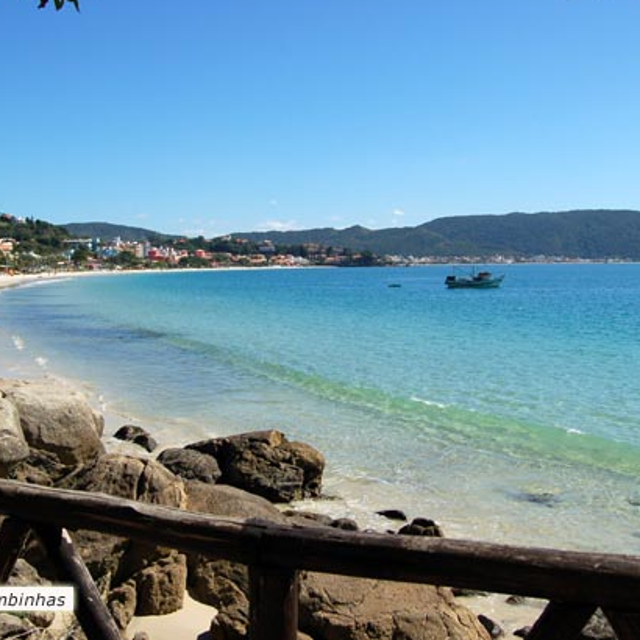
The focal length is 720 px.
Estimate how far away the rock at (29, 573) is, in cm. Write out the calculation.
Endpoints: (6, 581), (51, 581)
Real span: about 34.4 cm
Span in the image = 51 - 6 = 45 px
Depth = focal length * real span / span in the image = 720 * 34.4 / 45 = 550.4 cm
